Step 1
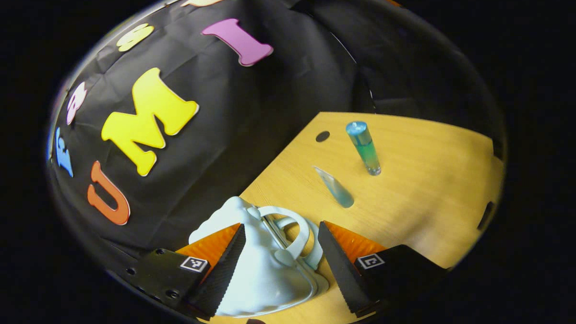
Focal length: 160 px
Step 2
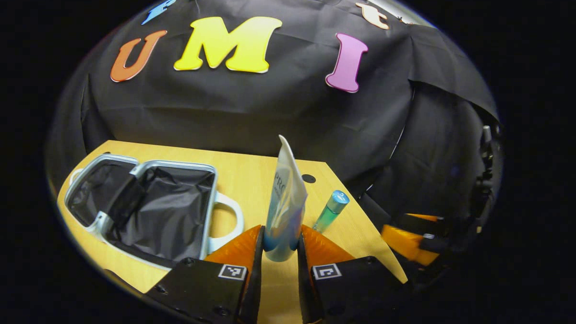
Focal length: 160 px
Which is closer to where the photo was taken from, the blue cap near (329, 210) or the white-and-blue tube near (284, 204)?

white-and-blue tube

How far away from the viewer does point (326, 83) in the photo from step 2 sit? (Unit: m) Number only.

0.451

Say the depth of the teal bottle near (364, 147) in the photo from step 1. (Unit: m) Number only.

0.222

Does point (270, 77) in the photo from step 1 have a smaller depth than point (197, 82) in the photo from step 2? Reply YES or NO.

NO

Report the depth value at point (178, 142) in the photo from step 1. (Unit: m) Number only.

0.365

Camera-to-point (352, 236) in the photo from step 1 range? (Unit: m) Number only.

0.102

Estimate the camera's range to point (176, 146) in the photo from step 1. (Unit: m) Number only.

0.365

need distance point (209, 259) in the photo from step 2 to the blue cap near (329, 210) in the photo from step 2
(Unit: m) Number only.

0.217

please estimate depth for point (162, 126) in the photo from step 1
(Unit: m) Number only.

0.326

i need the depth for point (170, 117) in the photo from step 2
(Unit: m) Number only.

0.384

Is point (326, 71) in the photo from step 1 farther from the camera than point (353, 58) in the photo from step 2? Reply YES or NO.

YES

